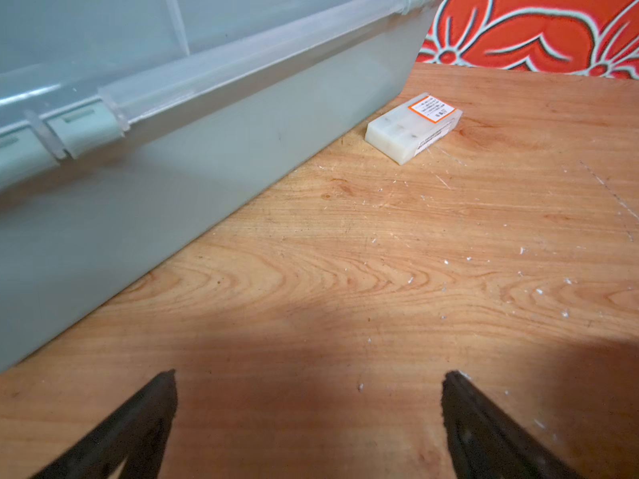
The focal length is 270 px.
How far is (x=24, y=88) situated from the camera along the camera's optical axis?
61 millimetres

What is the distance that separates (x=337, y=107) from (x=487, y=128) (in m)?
0.19

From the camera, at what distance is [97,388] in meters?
0.13

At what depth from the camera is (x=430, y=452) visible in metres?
0.14

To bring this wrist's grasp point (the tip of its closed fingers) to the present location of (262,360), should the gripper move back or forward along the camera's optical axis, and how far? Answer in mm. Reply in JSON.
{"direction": "forward", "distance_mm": 53}

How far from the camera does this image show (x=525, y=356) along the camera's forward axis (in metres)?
0.17

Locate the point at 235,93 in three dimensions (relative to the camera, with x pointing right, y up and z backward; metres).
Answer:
(-0.038, 0.061, -0.116)

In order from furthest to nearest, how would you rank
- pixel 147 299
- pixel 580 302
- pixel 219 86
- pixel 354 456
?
pixel 580 302, pixel 147 299, pixel 354 456, pixel 219 86

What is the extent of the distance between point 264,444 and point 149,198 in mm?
122

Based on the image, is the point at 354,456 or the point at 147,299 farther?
the point at 147,299

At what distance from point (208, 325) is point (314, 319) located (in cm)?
6.3

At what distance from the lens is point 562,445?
0.14 m

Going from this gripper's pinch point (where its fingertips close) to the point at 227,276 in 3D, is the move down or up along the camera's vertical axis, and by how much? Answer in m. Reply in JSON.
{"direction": "up", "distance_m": 0.025}

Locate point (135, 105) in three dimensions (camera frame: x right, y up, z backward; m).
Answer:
(-0.060, 0.041, -0.083)

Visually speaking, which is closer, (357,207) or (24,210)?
(24,210)

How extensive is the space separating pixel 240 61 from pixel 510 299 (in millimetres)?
208

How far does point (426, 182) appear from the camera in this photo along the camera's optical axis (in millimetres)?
244

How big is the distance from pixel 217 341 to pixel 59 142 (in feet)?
0.37

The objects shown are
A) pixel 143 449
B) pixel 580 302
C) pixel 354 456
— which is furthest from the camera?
pixel 580 302

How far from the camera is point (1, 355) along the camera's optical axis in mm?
113

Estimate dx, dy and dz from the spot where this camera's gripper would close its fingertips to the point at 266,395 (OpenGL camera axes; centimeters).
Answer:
(-2.3, -2.8, -4.4)

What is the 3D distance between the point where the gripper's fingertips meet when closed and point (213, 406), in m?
0.07

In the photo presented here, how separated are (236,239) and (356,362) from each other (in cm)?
10.9

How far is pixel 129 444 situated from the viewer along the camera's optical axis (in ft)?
0.23

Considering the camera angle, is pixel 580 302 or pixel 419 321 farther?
pixel 580 302

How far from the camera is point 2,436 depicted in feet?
0.38

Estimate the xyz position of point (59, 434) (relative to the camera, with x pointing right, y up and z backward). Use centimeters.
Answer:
(-12.2, -8.5, -12.0)
